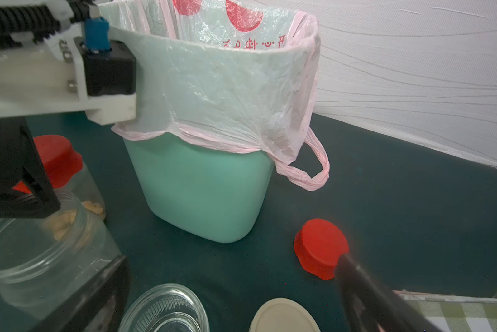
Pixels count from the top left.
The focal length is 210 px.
Input: Left or right of the gripper: the red cap @ column 320, row 241?
Output: right
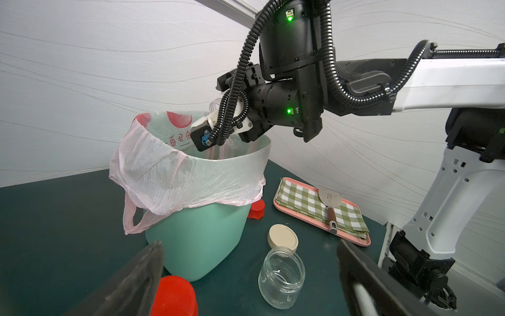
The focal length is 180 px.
Input: Left or right of the gripper: the red lid @ column 176, row 297?
Output: left
